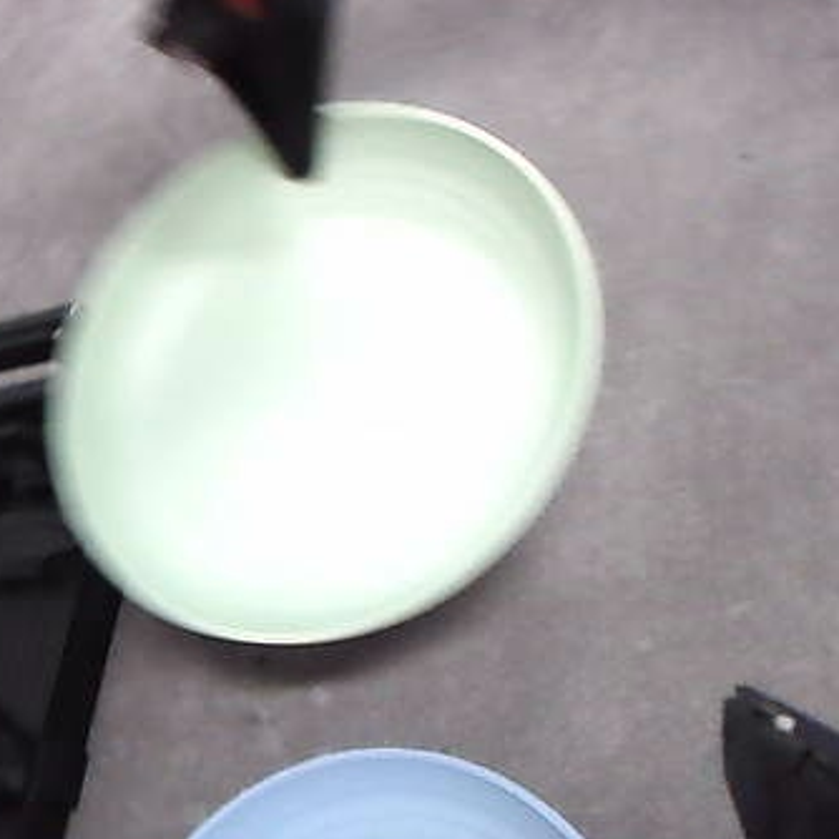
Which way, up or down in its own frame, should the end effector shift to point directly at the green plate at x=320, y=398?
down
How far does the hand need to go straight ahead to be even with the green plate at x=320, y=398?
about 33.0 cm
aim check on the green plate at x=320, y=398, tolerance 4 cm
nope
